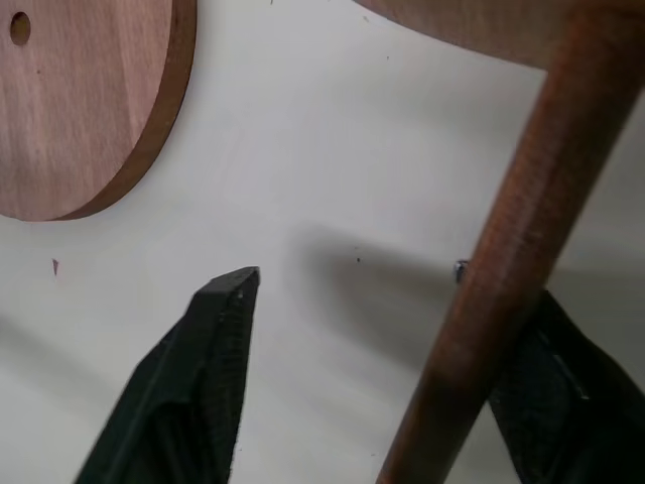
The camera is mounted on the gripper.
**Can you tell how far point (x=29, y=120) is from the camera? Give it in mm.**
151

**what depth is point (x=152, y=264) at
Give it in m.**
0.150

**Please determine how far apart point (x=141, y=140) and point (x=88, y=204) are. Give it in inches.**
1.4

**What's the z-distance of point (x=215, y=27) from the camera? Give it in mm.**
129

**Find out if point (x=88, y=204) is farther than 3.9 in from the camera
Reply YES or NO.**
YES

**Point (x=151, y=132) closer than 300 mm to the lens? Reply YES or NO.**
YES

